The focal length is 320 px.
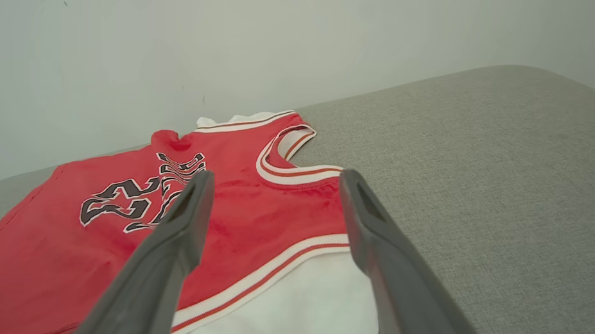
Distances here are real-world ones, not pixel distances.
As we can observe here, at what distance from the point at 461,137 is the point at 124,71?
1.992ft

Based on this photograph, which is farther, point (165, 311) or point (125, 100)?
point (125, 100)

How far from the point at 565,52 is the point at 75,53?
0.978 meters

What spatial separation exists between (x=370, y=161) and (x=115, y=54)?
0.551 m

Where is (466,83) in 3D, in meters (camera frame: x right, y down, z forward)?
(0.233, -0.115, 0.434)

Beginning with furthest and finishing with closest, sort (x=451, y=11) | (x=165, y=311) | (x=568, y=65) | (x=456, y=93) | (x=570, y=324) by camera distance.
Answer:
1. (x=568, y=65)
2. (x=451, y=11)
3. (x=456, y=93)
4. (x=570, y=324)
5. (x=165, y=311)

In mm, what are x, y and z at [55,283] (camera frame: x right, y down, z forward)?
(-209, 101, 265)

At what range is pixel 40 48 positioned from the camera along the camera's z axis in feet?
1.871

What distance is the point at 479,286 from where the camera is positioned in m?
0.203

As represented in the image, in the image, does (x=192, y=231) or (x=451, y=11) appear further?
(x=451, y=11)

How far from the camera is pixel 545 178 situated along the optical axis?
0.256 m

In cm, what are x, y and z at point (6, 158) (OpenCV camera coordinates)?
(-68.8, -1.8, 69.8)

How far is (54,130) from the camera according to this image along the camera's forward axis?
0.665m

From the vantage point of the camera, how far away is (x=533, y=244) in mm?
215

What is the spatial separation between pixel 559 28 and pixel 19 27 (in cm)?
104.2

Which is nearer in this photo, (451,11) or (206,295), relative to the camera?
(206,295)

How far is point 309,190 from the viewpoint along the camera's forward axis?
27.8cm

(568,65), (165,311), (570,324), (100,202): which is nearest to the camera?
(165,311)

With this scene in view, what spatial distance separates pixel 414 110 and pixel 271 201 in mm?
222

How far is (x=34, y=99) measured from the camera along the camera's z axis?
626 mm

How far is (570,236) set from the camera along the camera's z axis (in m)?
0.215

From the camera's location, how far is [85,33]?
56.2 cm

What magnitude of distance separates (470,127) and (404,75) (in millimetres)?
336
